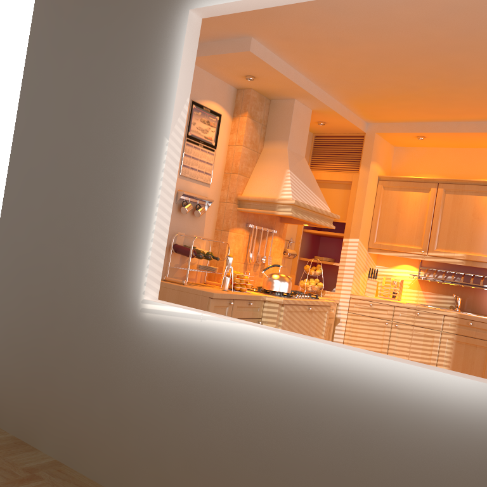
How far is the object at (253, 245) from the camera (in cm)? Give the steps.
Edge pixels: (256, 227), (252, 260)
True size ≈ 30.3 cm
Size in pixels = √((256 − 252)² + (260 − 227)²) = 33 px
Focal length ≈ 560 px
Depth = focal length × true size ÷ size in pixels = 560 × 30.3 ÷ 33 = 514.2 cm
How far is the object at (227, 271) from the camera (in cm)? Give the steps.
Edge pixels: (228, 255), (227, 290)
True size ≈ 27.2 cm
Size in pixels = √((228 − 227)² + (290 − 255)²) = 35 px
Depth = focal length × true size ÷ size in pixels = 560 × 27.2 ÷ 35 = 435.2 cm
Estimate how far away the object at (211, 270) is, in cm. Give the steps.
Edge pixels: (198, 269), (216, 270)
True size ≈ 14.8 cm
Size in pixels = √((216 − 198)² + (270 − 269)²) = 18 px
Depth = focal length × true size ÷ size in pixels = 560 × 14.8 ÷ 18 = 460.4 cm
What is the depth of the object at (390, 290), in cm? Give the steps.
Edge pixels: (377, 286), (402, 290)
True size ≈ 26.4 cm
Size in pixels = √((402 − 377)² + (290 − 286)²) = 25 px
Depth = focal length × true size ÷ size in pixels = 560 × 26.4 ÷ 25 = 591.4 cm
